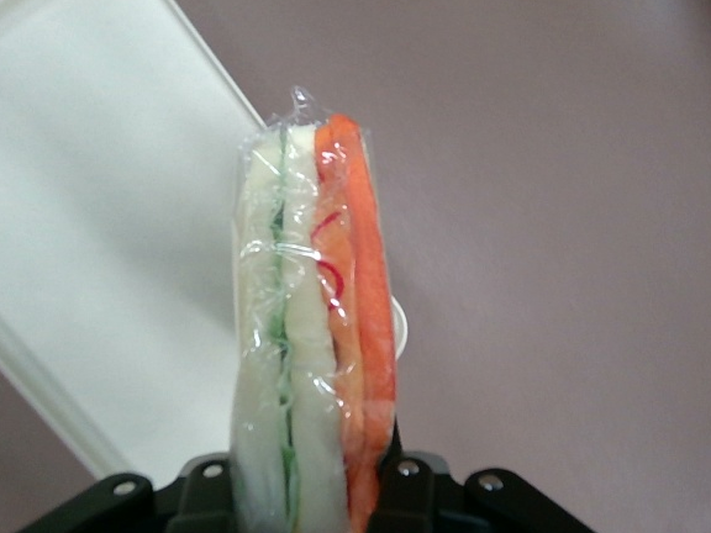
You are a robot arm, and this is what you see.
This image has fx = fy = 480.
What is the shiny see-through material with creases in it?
It is clear plastic wrapping around a food item.

Depth estimate for the spot at pixel [479, 272], please. [millimeters] Number only.
388

How far from the camera would you say the spot located at [315, 325] is (millimeters)? Number only.
118

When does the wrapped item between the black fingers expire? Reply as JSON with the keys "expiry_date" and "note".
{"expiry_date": null, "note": "No expiry date can be read in the photo, so I can't tell."}

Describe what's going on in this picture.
A black two-fingered gripper is at the bottom of the view, with a plastic-wrapped food item between its fingers. The item has pale white, green and orange layers. Behind it are a white tray-like object on the left and a plain greyish-mauve surface.

Give the depth of the spot at pixel [599, 392] relative to the camera. [millimeters] Number only.
407

What's the depth of the spot at pixel [705, 217] in this frame (millimeters)? Number only.
401

